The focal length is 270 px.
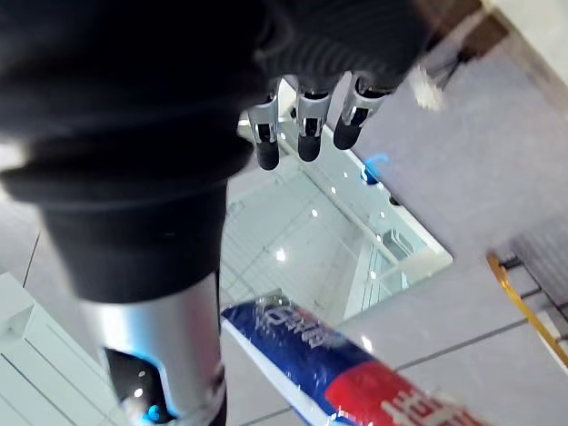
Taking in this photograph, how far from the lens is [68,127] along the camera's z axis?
4.6 centimetres

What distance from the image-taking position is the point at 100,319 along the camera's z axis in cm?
6.3

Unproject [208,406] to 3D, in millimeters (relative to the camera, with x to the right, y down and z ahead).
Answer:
(-23, 59, 80)

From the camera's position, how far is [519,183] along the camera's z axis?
46.0cm

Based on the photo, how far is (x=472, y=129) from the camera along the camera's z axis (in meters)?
0.475

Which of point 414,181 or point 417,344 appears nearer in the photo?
point 414,181

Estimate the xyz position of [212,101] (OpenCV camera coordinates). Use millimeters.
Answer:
(-14, -21, 53)

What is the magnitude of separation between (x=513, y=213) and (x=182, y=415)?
0.577m

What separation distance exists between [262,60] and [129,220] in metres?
0.044

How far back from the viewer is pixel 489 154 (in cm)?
47.1

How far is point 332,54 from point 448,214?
535mm

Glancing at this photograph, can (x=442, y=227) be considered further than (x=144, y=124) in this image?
Yes

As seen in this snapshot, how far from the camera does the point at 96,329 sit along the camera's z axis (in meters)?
0.064

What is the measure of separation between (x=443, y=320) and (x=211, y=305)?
0.646 m

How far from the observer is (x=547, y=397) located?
509mm

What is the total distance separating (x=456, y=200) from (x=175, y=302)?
0.557 meters

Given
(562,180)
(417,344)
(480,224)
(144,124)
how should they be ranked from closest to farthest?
1. (144,124)
2. (562,180)
3. (480,224)
4. (417,344)

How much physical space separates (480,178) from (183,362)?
558 mm

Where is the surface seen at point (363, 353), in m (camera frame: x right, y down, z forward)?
(0.037, 0.066, 0.126)

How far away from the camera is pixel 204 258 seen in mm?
68

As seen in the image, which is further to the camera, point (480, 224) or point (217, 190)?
point (480, 224)

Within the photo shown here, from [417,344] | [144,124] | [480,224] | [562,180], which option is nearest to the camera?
[144,124]

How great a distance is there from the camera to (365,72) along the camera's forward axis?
0.268 ft
